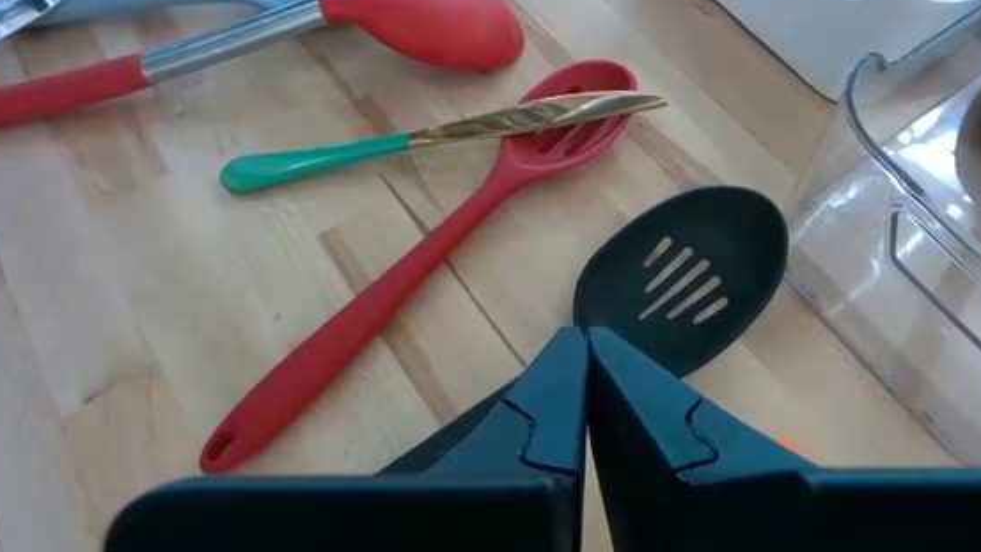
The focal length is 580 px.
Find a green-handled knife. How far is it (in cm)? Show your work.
Pixel: (430, 137)
Endpoints: (220, 180), (642, 92)
Apparent size = √((642 − 220)² + (180 − 92)²) = 431 px
Physical size ≈ 22.0 cm
Distance from the camera = focal length × physical size / apparent size = 580 × 22.0 / 431 = 29.6 cm
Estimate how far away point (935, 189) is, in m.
0.301
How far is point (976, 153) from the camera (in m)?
0.310
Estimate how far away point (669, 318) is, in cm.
26.5
